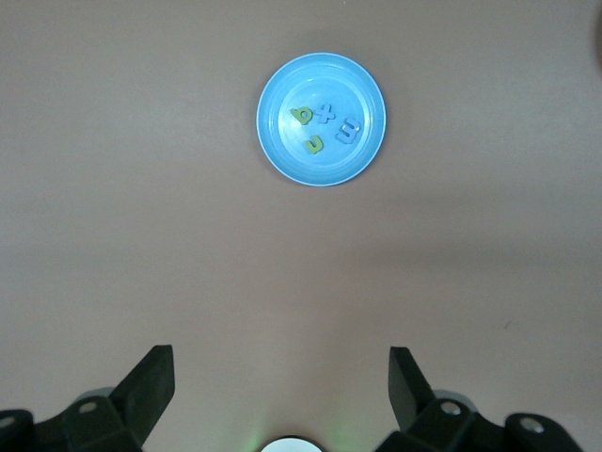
The blue plate located at [321, 110] is how far from the camera (metres)? Roughly is fine. 0.57 m
Give me the width of the blue plate located at [321, 110], please. (Unit: metres) Roughly is fine. 0.20 m
